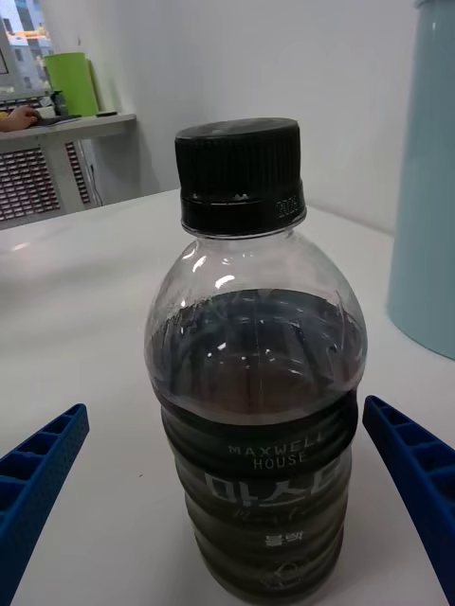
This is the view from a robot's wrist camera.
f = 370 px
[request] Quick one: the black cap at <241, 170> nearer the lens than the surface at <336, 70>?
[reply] yes
